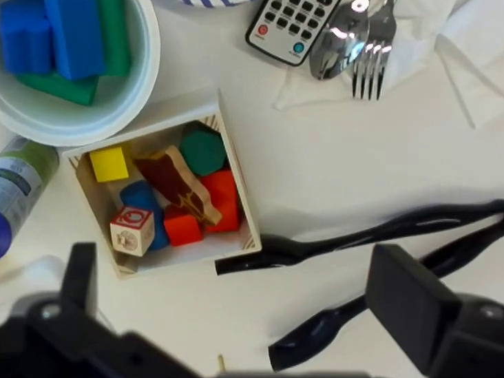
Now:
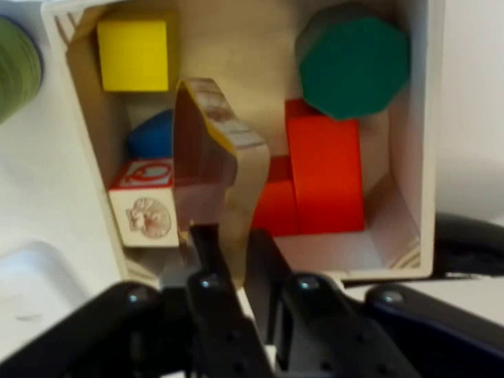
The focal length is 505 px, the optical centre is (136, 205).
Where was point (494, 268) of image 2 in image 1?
[284, 261]
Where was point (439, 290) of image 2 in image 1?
[273, 274]
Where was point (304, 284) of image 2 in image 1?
on the gripper
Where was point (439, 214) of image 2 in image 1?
[266, 234]
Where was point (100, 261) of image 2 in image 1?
hidden
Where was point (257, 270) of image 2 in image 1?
on the gripper
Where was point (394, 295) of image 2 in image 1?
on the gripper
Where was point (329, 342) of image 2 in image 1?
on the gripper
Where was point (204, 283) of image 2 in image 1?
on the gripper
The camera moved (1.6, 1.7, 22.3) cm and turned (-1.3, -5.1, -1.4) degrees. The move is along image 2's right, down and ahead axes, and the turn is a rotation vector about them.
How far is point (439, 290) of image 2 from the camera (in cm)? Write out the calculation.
Match in image 1: (273, 274)
Lens distortion: small
Without the rotation = (273, 274) rotated by (1.3, 5.1, 1.4) degrees = (320, 268)
Shift in x = 320 − 439 = -119 px
Pixels from centre = 320 − 136 = 184 px
Depth = (focal length × move right − pixels from centre × move ahead) ÷ shift = (505 × 1.6 − 184 × 22.3) ÷ (-119) = (808 − 4103.2) ÷ (-119) = -3295.2 ÷ (-119) = 27.7 cm
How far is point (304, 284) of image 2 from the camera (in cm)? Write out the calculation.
Match in image 1: it moves with the camera, so can't triangulate
Estimated depth ≈ 12.6 cm
